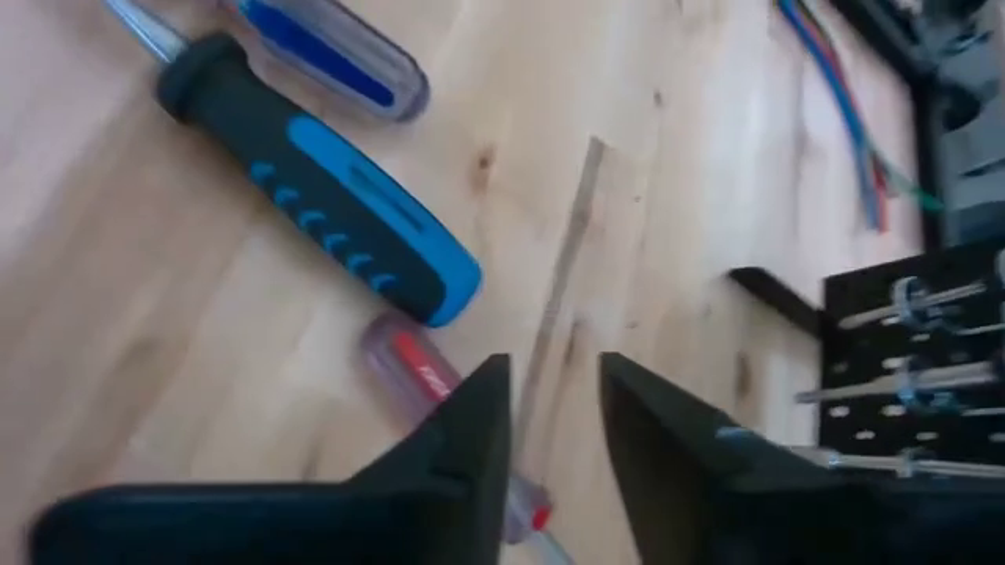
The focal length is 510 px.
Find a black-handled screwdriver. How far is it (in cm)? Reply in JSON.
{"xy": [343, 201], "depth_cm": 16.1}
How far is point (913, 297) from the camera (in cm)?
24.2
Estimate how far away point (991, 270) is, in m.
0.21
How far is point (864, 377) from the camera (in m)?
0.25
